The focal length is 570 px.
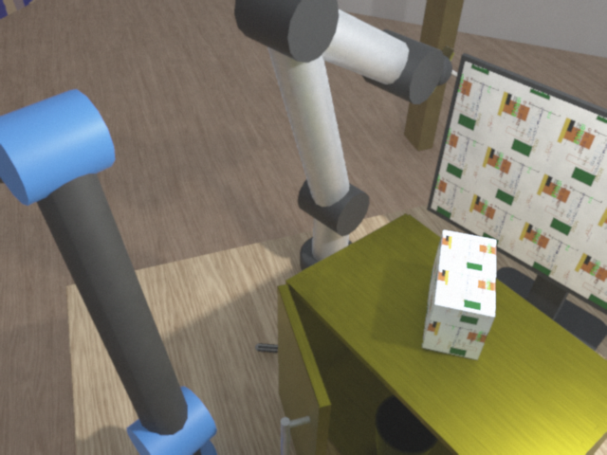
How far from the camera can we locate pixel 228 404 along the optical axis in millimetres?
907

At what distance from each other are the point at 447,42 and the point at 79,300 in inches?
70.81

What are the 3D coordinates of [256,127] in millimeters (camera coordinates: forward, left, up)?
(2740, 227, 483)

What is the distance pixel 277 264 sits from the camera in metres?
1.133

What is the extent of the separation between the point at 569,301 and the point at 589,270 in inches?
7.25

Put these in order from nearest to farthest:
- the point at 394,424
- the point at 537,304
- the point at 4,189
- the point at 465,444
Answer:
the point at 465,444
the point at 394,424
the point at 537,304
the point at 4,189

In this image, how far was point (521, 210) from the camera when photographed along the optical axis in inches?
37.10

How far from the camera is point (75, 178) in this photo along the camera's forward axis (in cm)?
51.2

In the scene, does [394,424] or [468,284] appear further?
[394,424]

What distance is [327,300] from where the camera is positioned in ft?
2.370

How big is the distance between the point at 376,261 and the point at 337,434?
0.287 meters

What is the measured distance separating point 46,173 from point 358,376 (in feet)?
2.046

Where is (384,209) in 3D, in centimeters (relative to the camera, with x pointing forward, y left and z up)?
(232.0, -33.1, 7.6)

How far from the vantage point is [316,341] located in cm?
88.1

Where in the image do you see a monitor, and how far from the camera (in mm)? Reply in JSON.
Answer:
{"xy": [530, 188], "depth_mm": 908}

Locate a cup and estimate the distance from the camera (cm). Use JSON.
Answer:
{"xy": [400, 430], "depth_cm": 85.5}

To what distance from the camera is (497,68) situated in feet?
2.793

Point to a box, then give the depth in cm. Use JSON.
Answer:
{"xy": [461, 295], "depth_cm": 62.7}

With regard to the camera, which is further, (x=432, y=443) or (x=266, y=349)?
(x=266, y=349)

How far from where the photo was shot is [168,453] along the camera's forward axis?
692 millimetres
